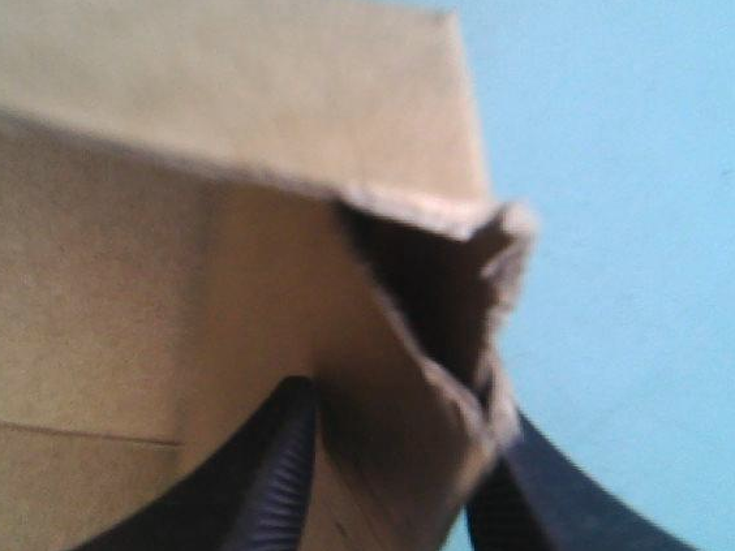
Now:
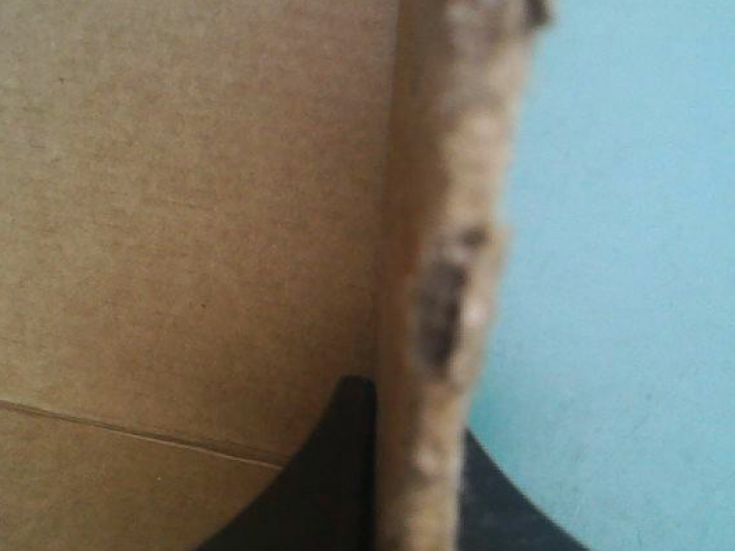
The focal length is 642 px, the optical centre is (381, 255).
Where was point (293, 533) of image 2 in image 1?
on the gripper
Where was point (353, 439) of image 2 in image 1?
on the gripper
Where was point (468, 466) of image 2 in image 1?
on the gripper
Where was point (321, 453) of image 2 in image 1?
on the gripper
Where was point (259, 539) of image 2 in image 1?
on the gripper
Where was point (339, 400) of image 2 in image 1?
on the gripper
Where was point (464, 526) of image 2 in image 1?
on the gripper
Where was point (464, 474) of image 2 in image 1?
on the gripper
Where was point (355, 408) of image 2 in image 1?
on the gripper
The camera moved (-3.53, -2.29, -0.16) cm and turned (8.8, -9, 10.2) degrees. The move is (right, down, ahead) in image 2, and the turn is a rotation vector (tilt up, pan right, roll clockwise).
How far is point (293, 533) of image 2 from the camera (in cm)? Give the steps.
In image 1: it moves with the camera, so can't triangulate
Estimated depth ~ 7.0 cm
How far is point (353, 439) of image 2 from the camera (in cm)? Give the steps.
In image 1: it moves with the camera, so can't triangulate
Estimated depth ~ 9.4 cm
